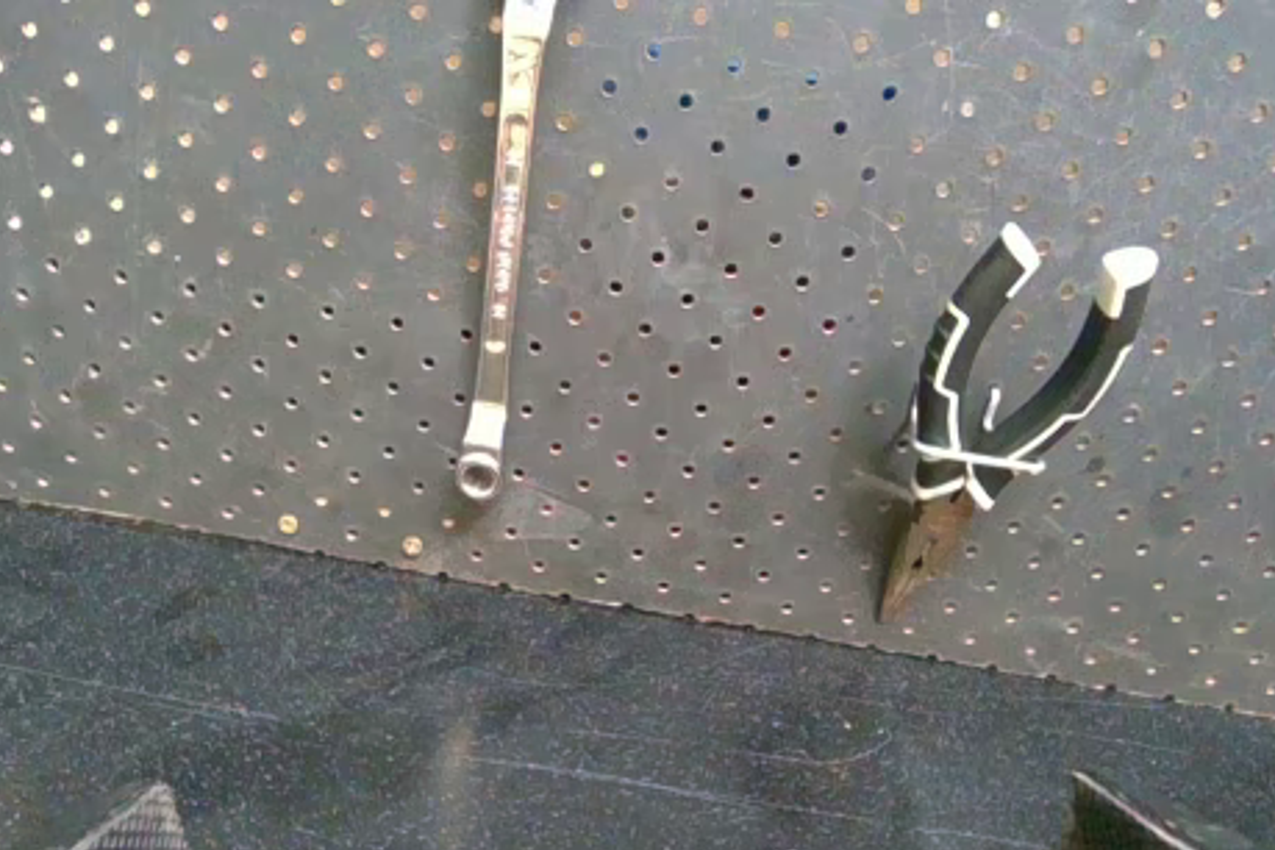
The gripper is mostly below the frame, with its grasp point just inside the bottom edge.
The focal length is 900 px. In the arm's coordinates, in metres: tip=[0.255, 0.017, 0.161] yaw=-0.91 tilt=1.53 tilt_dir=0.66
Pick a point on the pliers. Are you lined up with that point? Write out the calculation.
Pliers: at (970, 456)
Spot straight below the gripper: below the picture
Offset right in the picture ≈ 0.120 m
Offset up in the picture ≈ 0.215 m
Picture right, in the arm's axes = (cos(yaw), sin(yaw)) = (cos(-0.91), sin(-0.91)) = (0.614, -0.790)
Picture up, in the arm's axes = (-sin(yaw), cos(yaw)) = (0.790, 0.614)
Move = offset right * picture right + offset up * picture up = 0.120 * (0.614, -0.790) + 0.215 * (0.790, 0.614) = (0.244, 0.037) m
Goal = tip + move = (0.255, 0.017) + (0.244, 0.037) = (0.499, 0.054) m
Length of the move = sqrt(0.244^2 + 0.037^2) = 0.247 m
Lined up (within 0.02 m)? 0.247 >= 0.02, so no
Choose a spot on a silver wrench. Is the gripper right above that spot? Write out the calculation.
Silver wrench: at (484, 456)
Spot straight below the gripper: below the picture
Offset right in the picture ≈ -0.045 m
Offset up in the picture ≈ 0.226 m
Picture right, in the arm's axes = (cos(yaw), sin(yaw)) = (cos(-0.91), sin(-0.91)) = (0.614, -0.790)
Picture up, in the arm's axes = (-sin(yaw), cos(yaw)) = (0.790, 0.614)
Move = offset right * picture right + offset up * picture up = -0.045 * (0.614, -0.790) + 0.226 * (0.790, 0.614) = (0.151, 0.174) m
Goal = tip + move = (0.255, 0.017) + (0.151, 0.174) = (0.406, 0.191) m
Length of the move = sqrt(0.151^2 + 0.174^2) = 0.230 m
Lined up (within 0.02 m)? 0.230 >= 0.02, so no
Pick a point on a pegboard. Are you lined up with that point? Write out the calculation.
Pegboard: at (112, 212)
Spot straight below the gripper: below the picture
Offset right in the picture ≈ -0.193 m
Offset up in the picture ≈ 0.254 m
Picture right, in the arm's axes = (cos(yaw), sin(yaw)) = (cos(-0.91), sin(-0.91)) = (0.614, -0.790)
Picture up, in the arm's axes = (-sin(yaw), cos(yaw)) = (0.790, 0.614)
Move = offset right * picture right + offset up * picture up = -0.193 * (0.614, -0.790) + 0.254 * (0.790, 0.614) = (0.082, 0.308) m
Goal = tip + move = (0.255, 0.017) + (0.082, 0.308) = (0.337, 0.325) m
Length of the move = sqrt(0.082^2 + 0.308^2) = 0.319 m
Lined up (within 0.02 m)? 0.319 >= 0.02, so no
